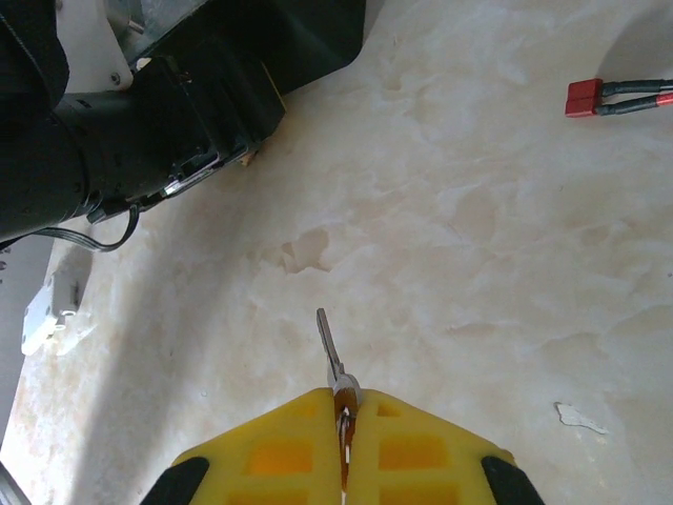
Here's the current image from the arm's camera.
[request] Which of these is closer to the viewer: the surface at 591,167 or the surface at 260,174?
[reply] the surface at 591,167
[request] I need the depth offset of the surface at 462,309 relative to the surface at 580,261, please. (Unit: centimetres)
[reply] 2.6 cm
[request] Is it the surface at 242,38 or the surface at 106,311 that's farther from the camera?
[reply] the surface at 106,311
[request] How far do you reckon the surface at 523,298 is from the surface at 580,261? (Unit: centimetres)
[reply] 2.6 cm
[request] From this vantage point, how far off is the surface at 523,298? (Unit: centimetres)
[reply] 16.7 cm
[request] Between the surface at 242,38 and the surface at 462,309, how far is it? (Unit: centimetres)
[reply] 20.1 cm
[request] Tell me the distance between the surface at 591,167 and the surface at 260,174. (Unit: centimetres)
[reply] 21.2 cm
